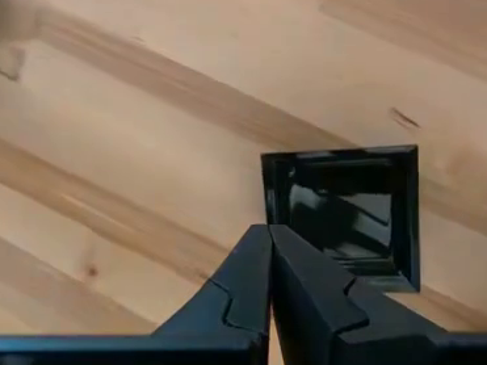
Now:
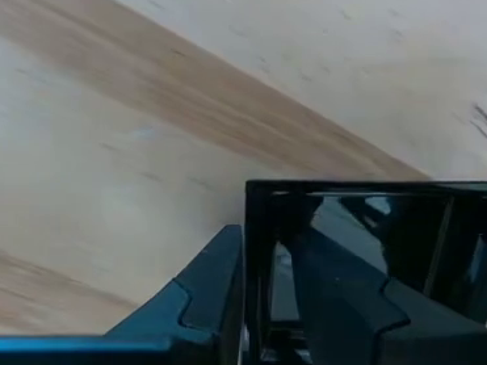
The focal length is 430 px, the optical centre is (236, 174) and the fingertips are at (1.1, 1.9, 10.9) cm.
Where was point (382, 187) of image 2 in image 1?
[340, 155]
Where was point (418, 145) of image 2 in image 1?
[357, 131]
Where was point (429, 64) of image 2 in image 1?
[358, 87]
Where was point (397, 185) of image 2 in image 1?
[345, 152]
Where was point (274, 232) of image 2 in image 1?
[284, 186]
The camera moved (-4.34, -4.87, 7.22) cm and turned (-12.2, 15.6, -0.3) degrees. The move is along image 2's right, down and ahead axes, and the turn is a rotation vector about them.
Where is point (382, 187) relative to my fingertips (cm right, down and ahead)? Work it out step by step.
Match in image 1: (340, 155)
Lens distortion: small
With the camera's turn undone = (340, 155) rotated by (12.2, -15.6, 0.3) degrees = (222, 63)
Shift in x = 222 - 382 = -160 px
Pixels from centre = 222 - 236 = -14 px
Depth = (focal length · move right - pixels from centre · move ahead) / shift = (430 · (-4.34) - (-14) · 7.22) / (-160) = (-1866.2 - (-101.08)) / (-160) = -1765.12 / (-160) = 11.0 cm
Right of the camera = (x - centre x) · depth / focal length = (382 - 236) · 11.0 / 430 = 3.7 cm
Down from the camera = (y - centre y) · depth / focal length = (187 - 174) · 11.0 / 430 = 0.3 cm
Offset = (right, down, depth) - fingertips = (3.7, 0.3, 11.0) - (1.1, 1.9, 10.9) = (2.6, -1.6, 0.1) cm
Between the fingers? maybe
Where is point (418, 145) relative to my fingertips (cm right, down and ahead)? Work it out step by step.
Match in image 1: (357, 131)
Lens distortion: small
With the camera's turn undone = (357, 131) rotated by (12.2, -15.6, 0.3) degrees = (240, 38)
Shift in x = 240 - 418 = -178 px
Pixels from centre = 240 - 236 = 4 px
Depth = (focal length · move right - pixels from centre · move ahead) / shift = (430 · (-4.34) - 4 · 7.22) / (-178) = (-1866.2 - 28.88) / (-178) = -1895.08 / (-178) = 10.6 cm
Right of the camera = (x - centre x) · depth / focal length = (418 - 236) · 10.6 / 430 = 4.5 cm
Down from the camera = (y - centre y) · depth / focal length = (145 - 174) · 10.6 / 430 = -0.7 cm
Offset = (right, down, depth) - fingertips = (4.5, -0.7, 10.6) - (1.1, 1.9, 10.9) = (3.4, -2.6, -0.3) cm
Between the fingers? no
